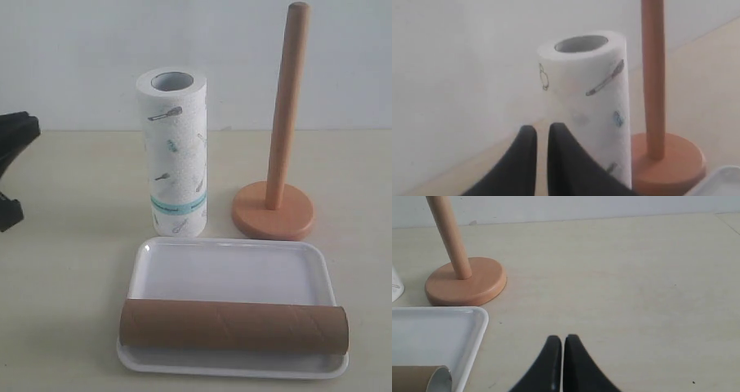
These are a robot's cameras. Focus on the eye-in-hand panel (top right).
Lateral shift needed to align the end effector with the roll at (592,86)? No need to be exact. Say it as you would aloud.
=> Right: four centimetres.
Along the viewing direction, how far away is the roll at (592,86)? No need to be exact. Say it as you would aloud.
=> Twenty-four centimetres.
